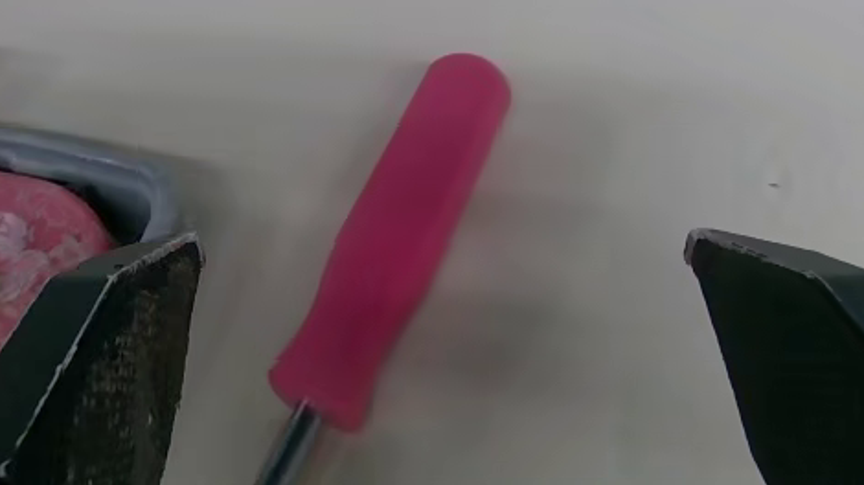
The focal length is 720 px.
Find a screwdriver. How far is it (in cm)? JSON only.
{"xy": [403, 217], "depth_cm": 14.8}
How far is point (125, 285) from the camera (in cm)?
7.4
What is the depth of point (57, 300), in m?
0.068
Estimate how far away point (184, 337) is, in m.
0.098
